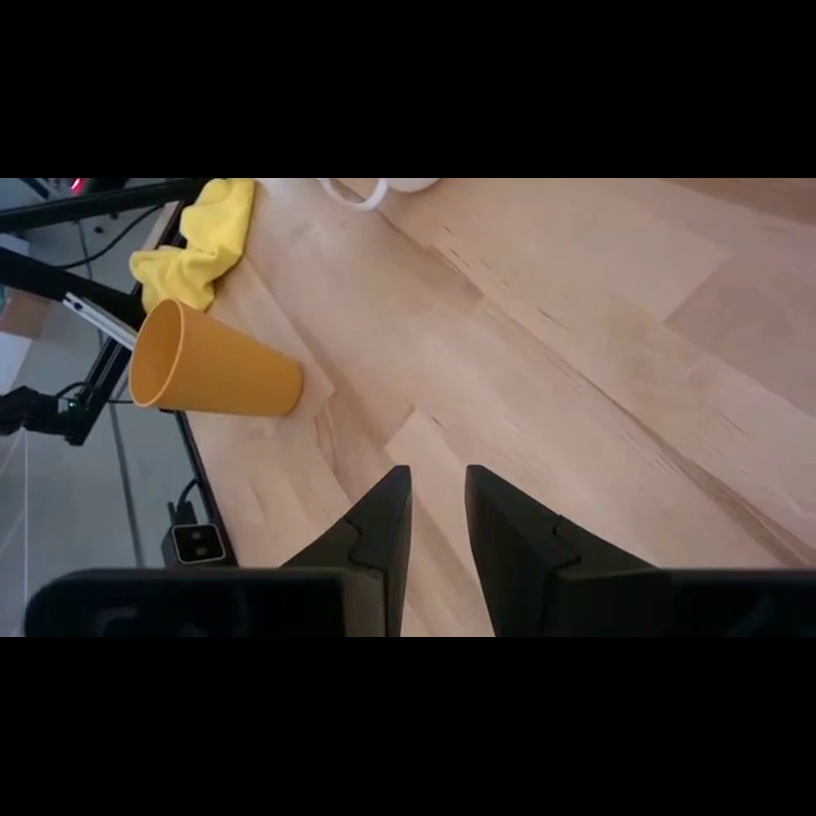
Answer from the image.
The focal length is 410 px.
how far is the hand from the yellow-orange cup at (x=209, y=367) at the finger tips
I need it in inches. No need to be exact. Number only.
10
